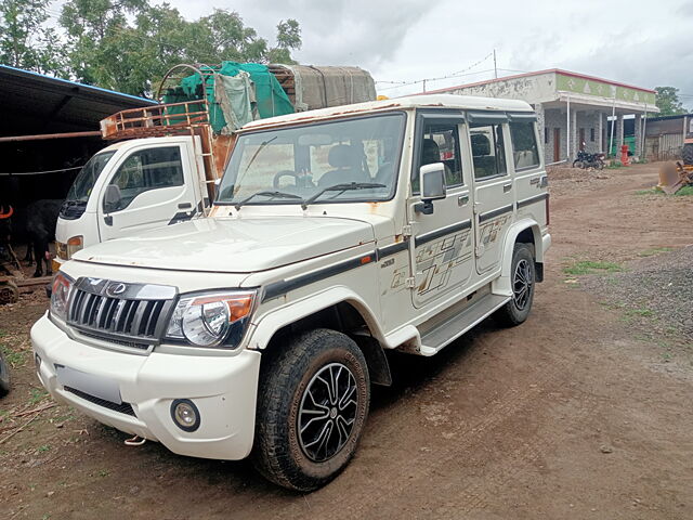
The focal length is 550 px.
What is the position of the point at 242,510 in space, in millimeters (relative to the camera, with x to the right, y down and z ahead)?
(-533, 1278, 2783)

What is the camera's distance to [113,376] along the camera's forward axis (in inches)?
98.7

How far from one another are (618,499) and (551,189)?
19712mm

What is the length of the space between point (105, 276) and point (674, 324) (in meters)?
5.01

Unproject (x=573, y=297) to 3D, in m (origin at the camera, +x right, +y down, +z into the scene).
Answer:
(2.69, 0.44, 6.48)

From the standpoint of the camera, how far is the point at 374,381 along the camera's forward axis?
347 centimetres

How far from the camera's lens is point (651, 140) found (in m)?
36.6

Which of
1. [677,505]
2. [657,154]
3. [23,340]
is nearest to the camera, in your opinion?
[677,505]

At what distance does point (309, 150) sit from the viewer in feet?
13.0

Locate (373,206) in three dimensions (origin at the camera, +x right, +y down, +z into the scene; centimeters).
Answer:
(17, -34, 349)

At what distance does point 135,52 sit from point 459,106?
16.8 meters

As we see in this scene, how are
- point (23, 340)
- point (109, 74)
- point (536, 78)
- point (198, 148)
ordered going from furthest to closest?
1. point (536, 78)
2. point (109, 74)
3. point (198, 148)
4. point (23, 340)

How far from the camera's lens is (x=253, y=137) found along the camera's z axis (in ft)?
14.0

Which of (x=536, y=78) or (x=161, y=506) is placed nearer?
(x=161, y=506)

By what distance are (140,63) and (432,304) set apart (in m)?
17.4

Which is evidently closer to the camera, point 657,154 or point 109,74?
point 109,74

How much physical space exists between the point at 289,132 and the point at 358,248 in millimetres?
1400

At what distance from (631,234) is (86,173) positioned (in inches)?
393

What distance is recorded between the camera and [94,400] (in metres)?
2.71

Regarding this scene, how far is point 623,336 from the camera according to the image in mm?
5074

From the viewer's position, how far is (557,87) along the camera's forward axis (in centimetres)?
2484

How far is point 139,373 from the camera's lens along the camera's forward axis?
7.99ft

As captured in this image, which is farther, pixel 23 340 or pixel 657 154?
pixel 657 154
